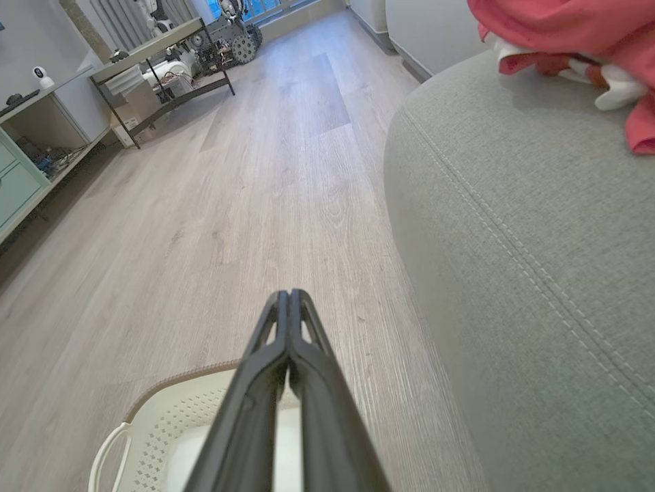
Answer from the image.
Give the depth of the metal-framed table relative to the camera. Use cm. About 184 centimeters.
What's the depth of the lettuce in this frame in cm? I can't tell, because I don't see any lettuce.
